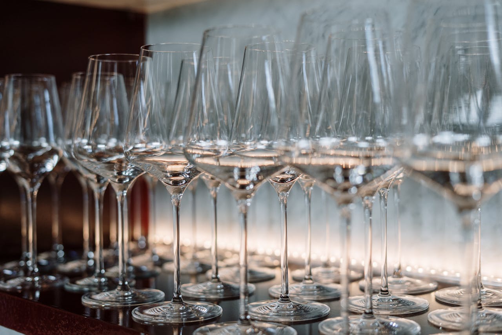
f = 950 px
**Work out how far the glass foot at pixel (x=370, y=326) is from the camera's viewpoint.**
About 28.4 inches.

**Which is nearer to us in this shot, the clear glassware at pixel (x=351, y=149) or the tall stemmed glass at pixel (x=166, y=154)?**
The clear glassware.

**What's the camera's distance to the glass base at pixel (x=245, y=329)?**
About 28.7 inches.

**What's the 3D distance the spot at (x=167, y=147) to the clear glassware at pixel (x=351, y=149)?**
About 7.8 inches.

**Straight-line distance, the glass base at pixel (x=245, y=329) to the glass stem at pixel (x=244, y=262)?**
About 2.0 inches.

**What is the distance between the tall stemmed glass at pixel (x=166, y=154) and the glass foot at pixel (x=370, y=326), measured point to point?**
About 9.1 inches.

